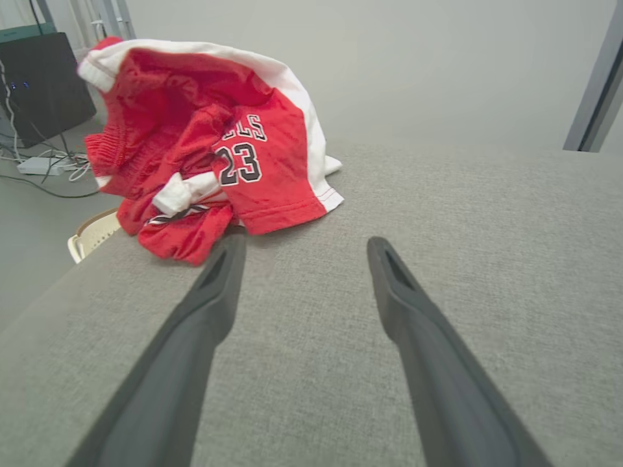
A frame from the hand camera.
In this image, is the garment narrower than 95 millimetres?
=> Nope
Distance from the dark box to the garment?
=> About 1491 millimetres
Give the depth of the garment relative to the camera.
=> About 245 millimetres
